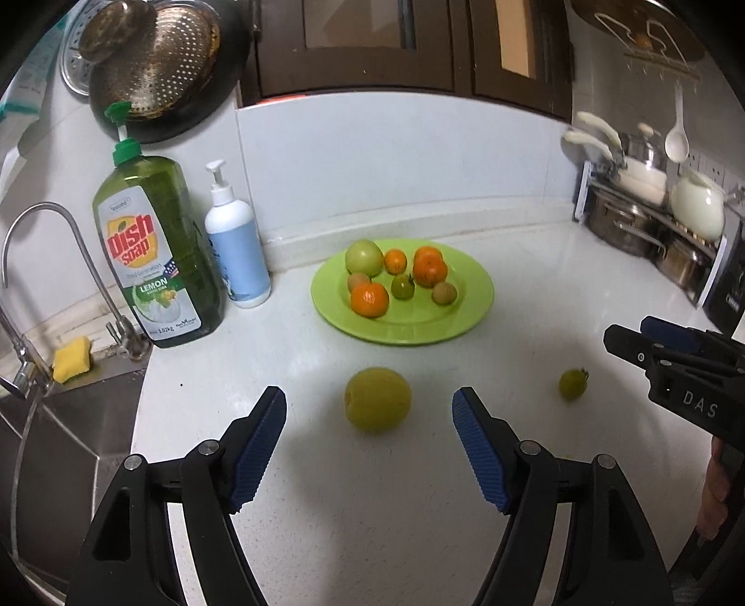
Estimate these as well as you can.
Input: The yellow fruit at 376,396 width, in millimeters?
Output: The yellow fruit at 376,396: about 47 mm.
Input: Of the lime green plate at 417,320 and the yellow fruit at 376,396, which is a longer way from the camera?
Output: The lime green plate is farther.
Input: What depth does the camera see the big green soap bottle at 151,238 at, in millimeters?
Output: Maybe 216 mm.
